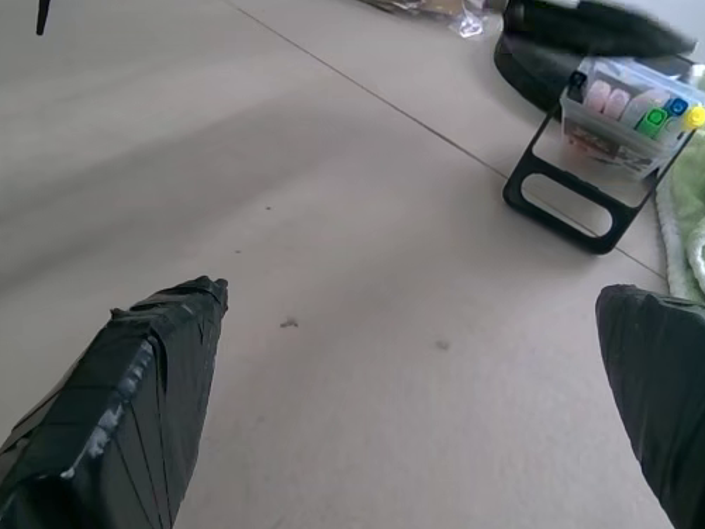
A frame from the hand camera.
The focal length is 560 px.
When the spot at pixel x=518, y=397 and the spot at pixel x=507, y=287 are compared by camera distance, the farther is the spot at pixel x=507, y=287.
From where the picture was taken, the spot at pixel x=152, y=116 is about 13.6 inches away.
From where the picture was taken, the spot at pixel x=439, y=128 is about 16.4 inches away.
